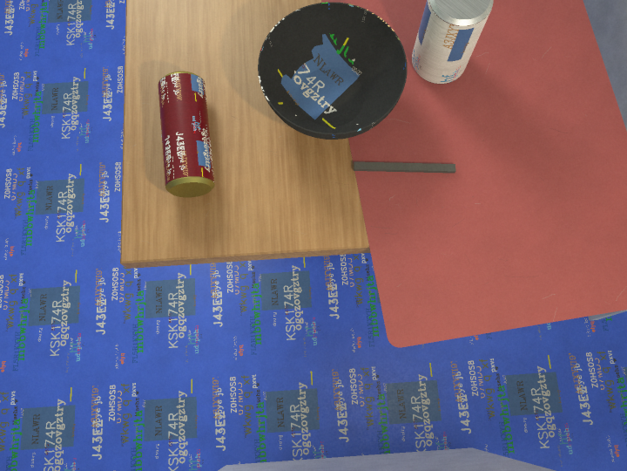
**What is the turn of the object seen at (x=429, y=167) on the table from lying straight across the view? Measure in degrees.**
1

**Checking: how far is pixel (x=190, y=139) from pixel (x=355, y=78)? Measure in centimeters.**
21.3

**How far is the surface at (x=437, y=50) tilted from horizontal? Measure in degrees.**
90

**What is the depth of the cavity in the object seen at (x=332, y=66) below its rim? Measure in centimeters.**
6.7

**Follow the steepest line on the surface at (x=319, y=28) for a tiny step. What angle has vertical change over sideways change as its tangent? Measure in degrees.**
61

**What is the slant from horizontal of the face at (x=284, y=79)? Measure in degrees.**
48

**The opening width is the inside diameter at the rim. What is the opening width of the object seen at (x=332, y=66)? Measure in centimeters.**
15.8

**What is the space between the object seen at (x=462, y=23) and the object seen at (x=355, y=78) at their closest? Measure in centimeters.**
2.7

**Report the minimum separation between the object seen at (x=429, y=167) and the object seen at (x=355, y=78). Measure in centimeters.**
3.3

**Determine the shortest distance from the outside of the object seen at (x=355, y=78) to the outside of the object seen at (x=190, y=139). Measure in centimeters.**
7.1

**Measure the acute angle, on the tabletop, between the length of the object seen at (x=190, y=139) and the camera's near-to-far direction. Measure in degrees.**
7

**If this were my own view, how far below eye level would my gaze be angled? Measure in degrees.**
74

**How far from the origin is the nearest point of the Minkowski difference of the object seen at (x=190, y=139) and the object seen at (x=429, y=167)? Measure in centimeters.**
15.8

